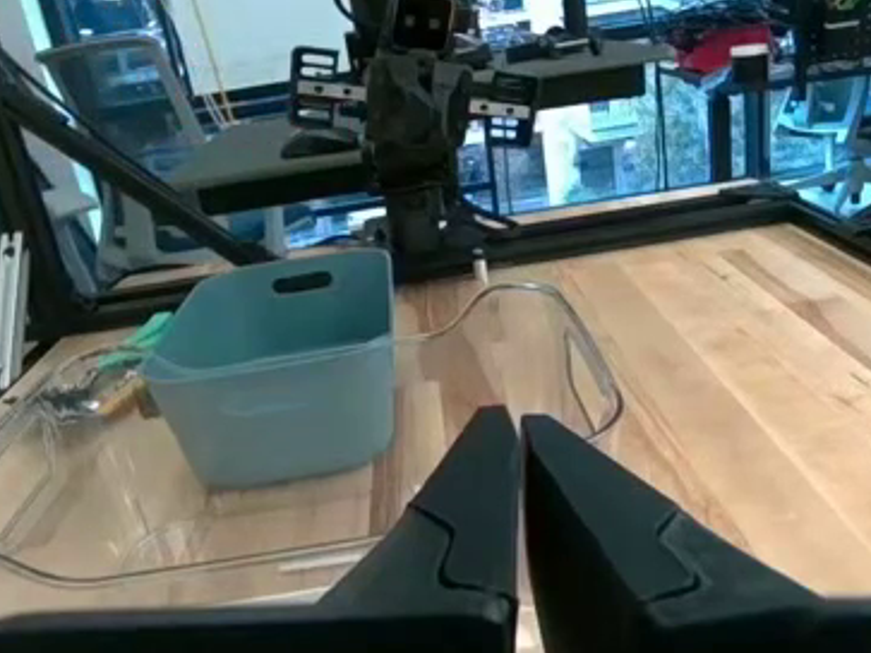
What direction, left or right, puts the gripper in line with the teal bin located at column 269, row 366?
Left
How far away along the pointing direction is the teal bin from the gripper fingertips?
280 millimetres
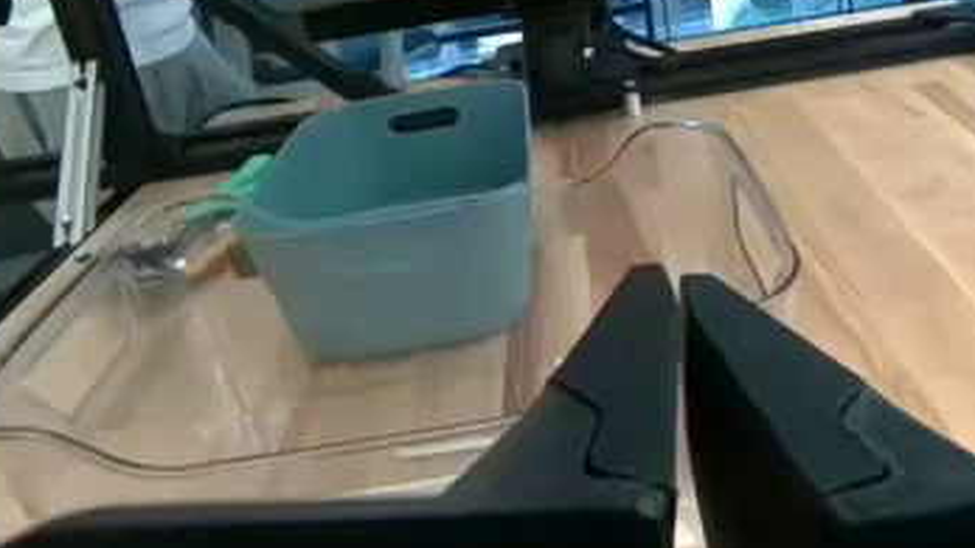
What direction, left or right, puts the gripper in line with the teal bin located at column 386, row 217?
Left
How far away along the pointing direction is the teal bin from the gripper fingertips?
278 millimetres
